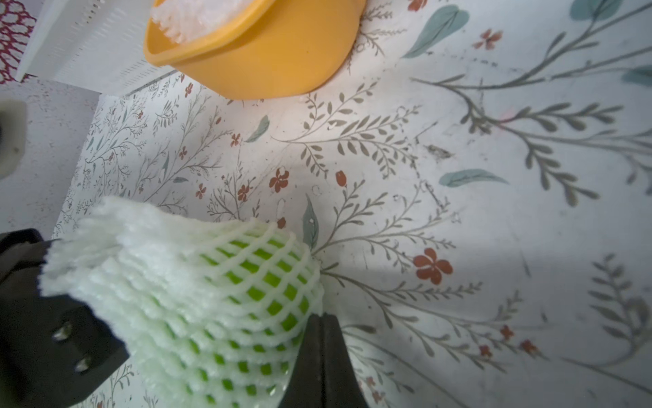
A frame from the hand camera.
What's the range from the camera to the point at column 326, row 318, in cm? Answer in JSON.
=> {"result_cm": 9.0}
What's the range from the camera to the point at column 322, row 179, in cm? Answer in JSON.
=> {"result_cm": 14.1}
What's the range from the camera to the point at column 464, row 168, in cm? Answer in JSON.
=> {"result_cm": 10.3}
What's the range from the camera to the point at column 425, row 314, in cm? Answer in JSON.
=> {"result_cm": 9.8}
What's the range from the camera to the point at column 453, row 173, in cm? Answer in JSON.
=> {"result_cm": 10.4}
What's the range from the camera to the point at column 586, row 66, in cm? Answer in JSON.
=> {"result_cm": 8.9}
